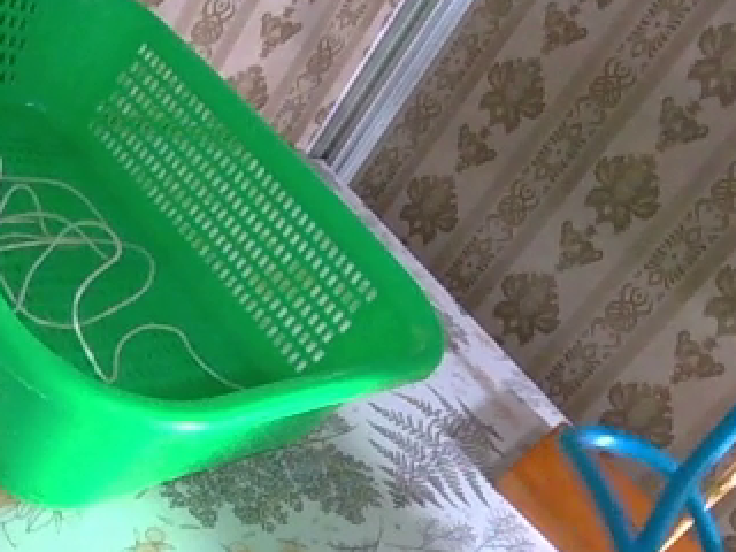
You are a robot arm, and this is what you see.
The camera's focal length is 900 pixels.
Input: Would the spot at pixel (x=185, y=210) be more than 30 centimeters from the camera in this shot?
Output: Yes
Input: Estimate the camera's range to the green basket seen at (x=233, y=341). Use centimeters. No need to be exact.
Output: 53
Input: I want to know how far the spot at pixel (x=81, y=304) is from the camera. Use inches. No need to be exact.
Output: 19
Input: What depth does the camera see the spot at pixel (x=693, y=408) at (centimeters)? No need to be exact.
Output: 73
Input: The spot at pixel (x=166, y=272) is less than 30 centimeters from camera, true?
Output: No
